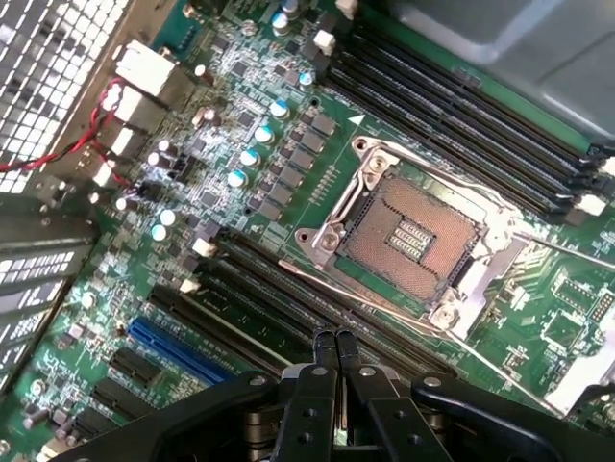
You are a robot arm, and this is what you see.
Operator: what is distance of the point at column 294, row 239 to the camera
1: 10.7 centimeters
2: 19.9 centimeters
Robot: 2
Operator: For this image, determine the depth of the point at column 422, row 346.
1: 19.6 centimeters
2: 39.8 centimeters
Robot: 1
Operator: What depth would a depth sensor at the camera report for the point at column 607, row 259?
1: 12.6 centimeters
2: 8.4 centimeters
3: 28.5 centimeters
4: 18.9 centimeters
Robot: 4
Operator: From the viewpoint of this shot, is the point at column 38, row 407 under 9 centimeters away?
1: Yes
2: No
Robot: 2
